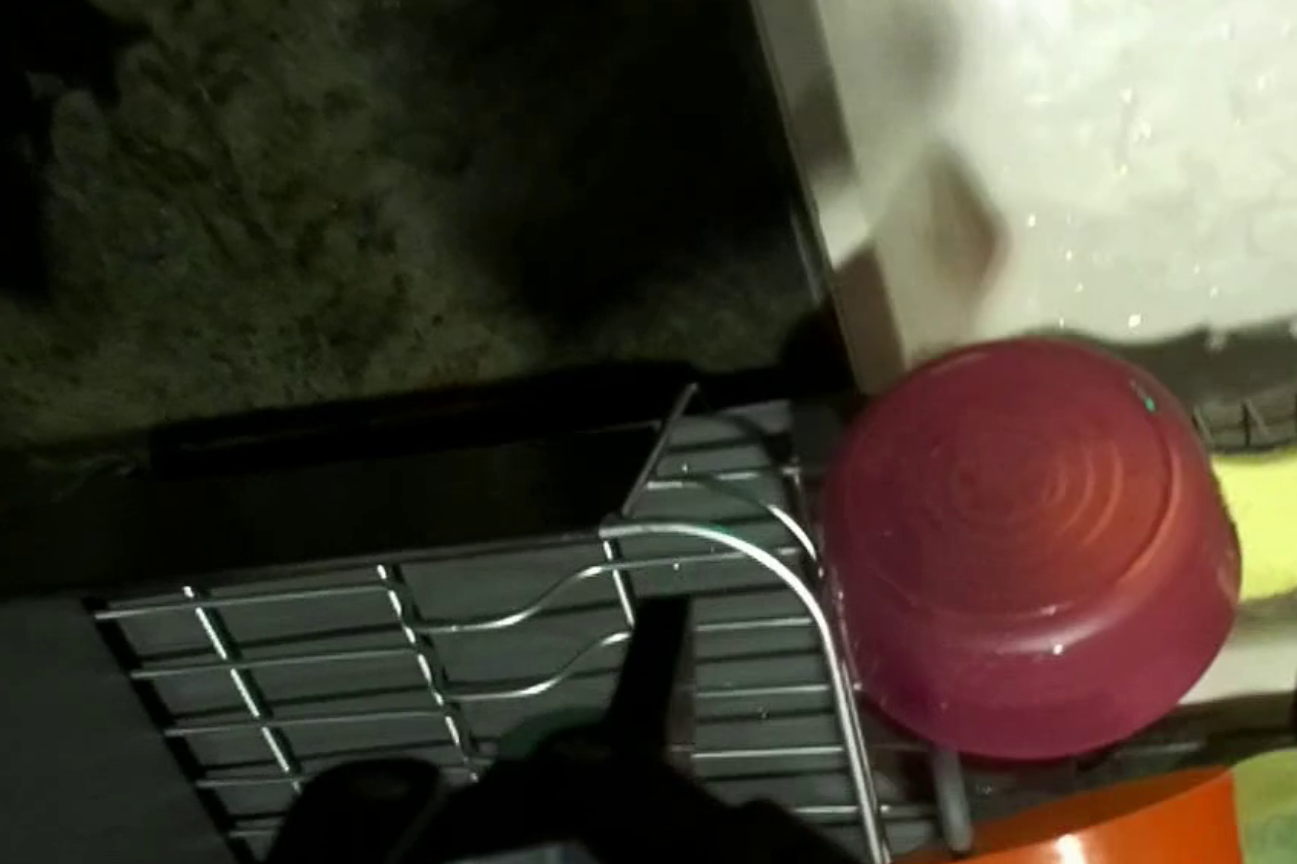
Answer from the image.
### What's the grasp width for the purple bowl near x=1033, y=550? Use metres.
Approximately 0.096m.

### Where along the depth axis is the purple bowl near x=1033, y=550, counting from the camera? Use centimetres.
27.0cm from the camera.

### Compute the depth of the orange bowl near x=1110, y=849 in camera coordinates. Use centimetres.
That's 34.7cm.

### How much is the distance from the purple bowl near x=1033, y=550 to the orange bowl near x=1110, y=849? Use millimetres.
Roughly 128mm in a straight line.

